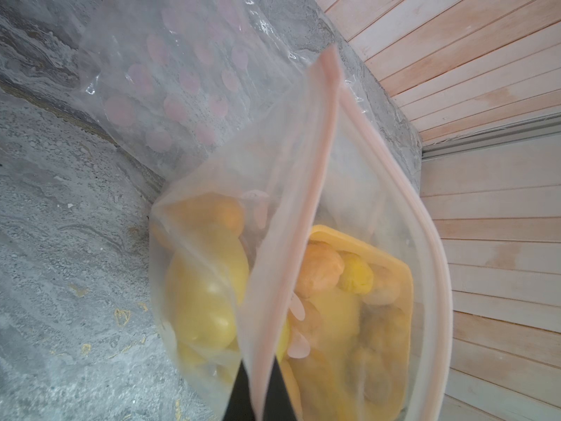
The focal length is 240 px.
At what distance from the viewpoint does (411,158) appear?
68.3cm

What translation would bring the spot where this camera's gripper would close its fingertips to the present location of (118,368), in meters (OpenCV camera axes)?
(-0.137, 0.080, 0.102)

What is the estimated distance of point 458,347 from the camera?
643mm

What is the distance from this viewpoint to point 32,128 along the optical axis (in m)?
0.165

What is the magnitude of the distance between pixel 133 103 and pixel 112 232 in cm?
11.5

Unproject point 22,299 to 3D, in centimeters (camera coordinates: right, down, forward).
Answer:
(-19.2, 6.2, 15.6)

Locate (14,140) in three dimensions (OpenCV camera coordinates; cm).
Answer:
(-19.8, -4.9, 15.8)

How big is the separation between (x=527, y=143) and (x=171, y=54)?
32.84 inches

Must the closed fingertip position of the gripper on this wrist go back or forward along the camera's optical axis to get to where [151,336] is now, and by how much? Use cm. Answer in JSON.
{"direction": "forward", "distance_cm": 12.2}

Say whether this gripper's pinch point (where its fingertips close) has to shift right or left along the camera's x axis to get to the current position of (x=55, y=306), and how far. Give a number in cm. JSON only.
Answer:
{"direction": "left", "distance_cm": 16.9}

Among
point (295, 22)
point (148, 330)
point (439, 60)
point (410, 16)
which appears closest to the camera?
point (148, 330)

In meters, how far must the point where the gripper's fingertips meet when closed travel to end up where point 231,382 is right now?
0.092

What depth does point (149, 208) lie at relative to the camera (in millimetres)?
221

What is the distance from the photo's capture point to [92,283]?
0.610 ft

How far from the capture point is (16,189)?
15.7 centimetres

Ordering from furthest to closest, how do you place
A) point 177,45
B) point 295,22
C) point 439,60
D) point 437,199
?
point 437,199
point 439,60
point 295,22
point 177,45

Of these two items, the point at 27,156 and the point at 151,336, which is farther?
the point at 151,336

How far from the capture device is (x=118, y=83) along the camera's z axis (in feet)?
0.679

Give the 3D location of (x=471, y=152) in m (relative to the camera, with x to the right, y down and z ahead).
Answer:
(0.536, -0.154, 0.726)

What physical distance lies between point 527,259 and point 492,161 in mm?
245

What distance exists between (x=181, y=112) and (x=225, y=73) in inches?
3.21

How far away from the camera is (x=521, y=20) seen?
44.3cm

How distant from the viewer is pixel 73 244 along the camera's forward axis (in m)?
0.179

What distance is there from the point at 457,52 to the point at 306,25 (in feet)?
1.038

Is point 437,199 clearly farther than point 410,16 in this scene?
Yes

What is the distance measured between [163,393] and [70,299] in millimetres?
125
